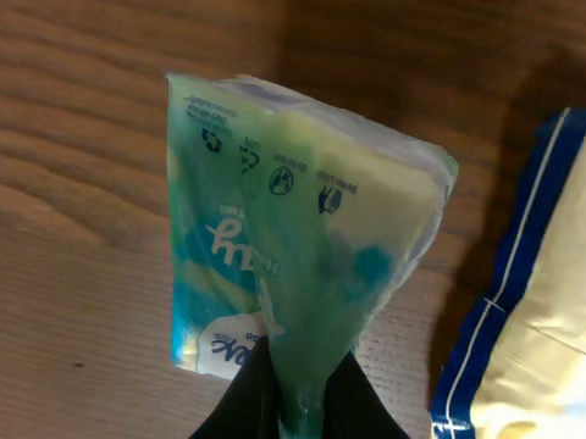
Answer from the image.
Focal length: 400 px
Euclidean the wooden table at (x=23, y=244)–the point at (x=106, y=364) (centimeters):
5.7
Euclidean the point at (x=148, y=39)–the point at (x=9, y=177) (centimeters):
7.5
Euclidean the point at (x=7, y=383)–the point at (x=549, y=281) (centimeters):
20.8
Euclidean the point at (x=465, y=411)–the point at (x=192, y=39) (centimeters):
14.8
